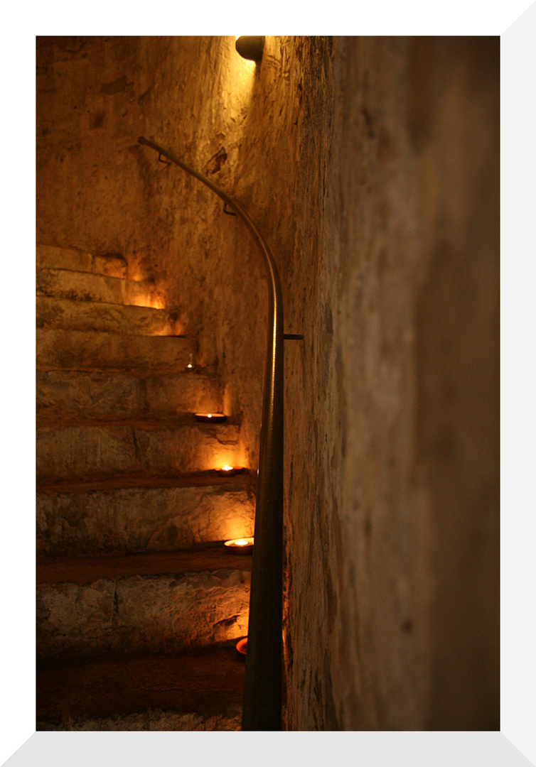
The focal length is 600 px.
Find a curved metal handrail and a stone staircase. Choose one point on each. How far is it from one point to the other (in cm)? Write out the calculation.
Curved metal handrail: pixel (267, 505), depth ≈ 143.9 cm
Stone staircase: pixel (133, 510), depth ≈ 224.0 cm
Gap across the image ≈ 53.4 cm
Depth gap = 224.0 - 143.9 = 80.1 cm
Distance = √(gap across the image² + depth gap²) = √(53.4² + 80.1²) = 96.3 cm
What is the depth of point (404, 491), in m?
0.840
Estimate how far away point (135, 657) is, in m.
1.910
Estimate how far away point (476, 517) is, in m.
0.812
